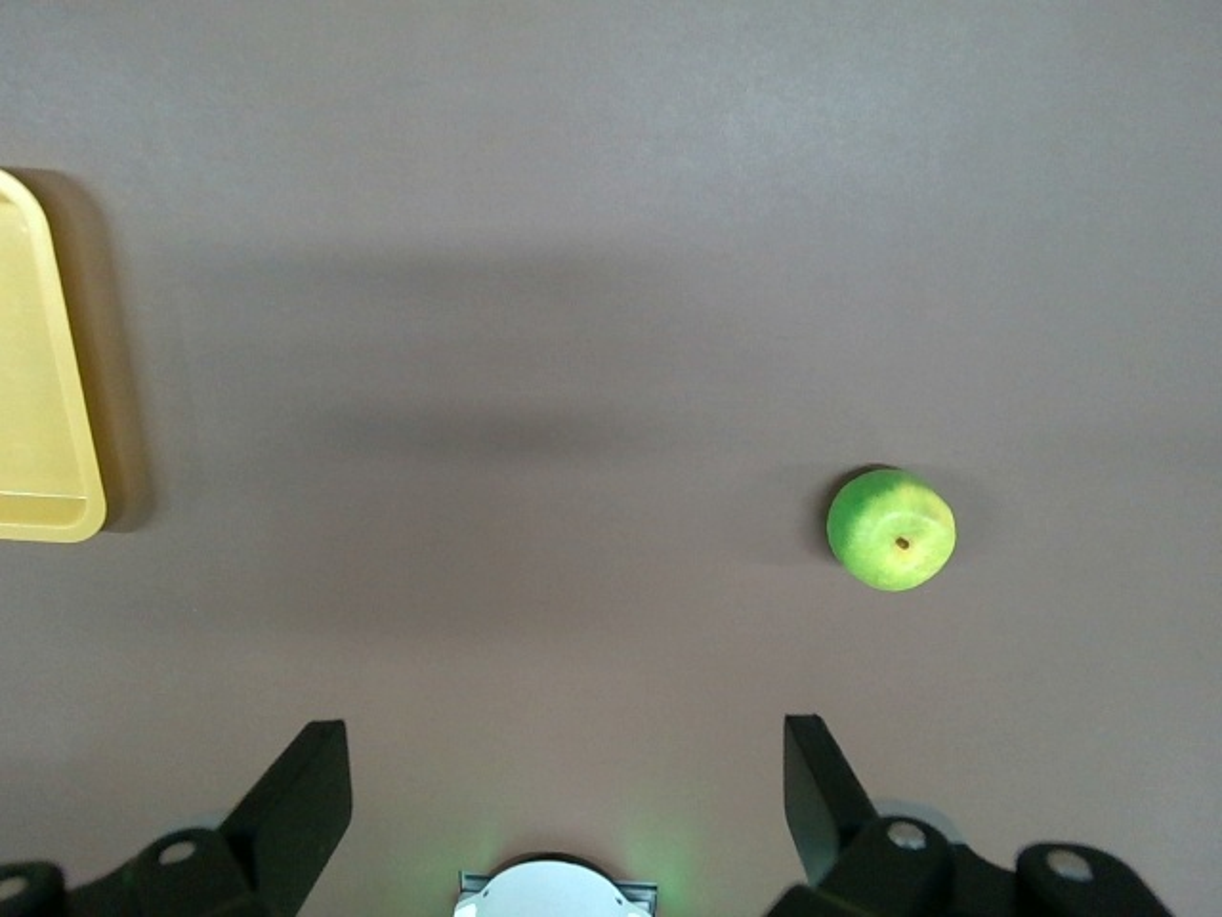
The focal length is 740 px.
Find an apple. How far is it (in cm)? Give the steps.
Location: (892, 530)
Edge pixels: (846, 485), (935, 574)
Apparent size = √((935 - 846)² + (574 - 485)²) = 126 px
Actual size ≈ 8.1 cm
Depth = focal length × actual size / apparent size = 740 × 8.1 / 126 = 47.6 cm
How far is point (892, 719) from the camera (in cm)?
60.8
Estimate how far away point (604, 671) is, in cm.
60.2
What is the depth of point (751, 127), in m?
0.455
